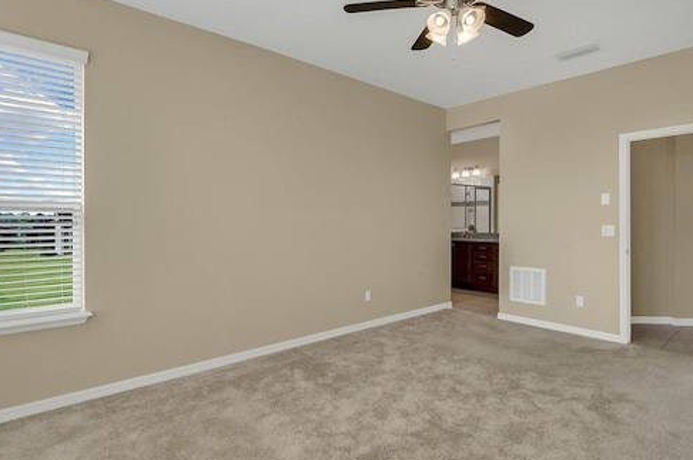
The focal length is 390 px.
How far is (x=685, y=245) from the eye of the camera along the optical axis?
4.42 meters

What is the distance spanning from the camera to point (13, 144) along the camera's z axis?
2615mm

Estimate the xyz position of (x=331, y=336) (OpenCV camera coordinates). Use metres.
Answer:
(-0.15, 1.15, 4.20)

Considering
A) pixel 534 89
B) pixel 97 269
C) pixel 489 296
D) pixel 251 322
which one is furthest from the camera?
pixel 489 296

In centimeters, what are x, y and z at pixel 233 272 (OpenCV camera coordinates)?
(-100, 38, 354)

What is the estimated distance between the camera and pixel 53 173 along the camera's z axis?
2.75 m

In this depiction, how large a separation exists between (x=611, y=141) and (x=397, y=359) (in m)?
3.16

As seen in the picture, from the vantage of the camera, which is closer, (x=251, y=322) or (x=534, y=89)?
(x=251, y=322)

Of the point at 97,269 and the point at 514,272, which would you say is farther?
the point at 514,272

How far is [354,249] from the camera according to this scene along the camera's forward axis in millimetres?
4444

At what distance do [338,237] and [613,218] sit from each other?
291cm

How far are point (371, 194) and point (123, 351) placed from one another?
112 inches

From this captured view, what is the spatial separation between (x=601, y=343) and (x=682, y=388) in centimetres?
106

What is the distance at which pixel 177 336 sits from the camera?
326cm

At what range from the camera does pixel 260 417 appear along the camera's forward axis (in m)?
2.54

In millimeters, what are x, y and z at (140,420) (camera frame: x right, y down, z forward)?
(-1288, 1203, 2560)

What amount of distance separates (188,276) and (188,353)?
636mm

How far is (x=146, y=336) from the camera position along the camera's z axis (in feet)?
10.2

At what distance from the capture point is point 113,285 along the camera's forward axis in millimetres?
2963

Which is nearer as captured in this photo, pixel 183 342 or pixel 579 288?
pixel 183 342

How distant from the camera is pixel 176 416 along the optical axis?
8.51ft

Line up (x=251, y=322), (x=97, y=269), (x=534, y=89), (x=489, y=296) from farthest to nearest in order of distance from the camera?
(x=489, y=296) > (x=534, y=89) > (x=251, y=322) > (x=97, y=269)

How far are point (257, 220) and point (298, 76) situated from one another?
152 cm
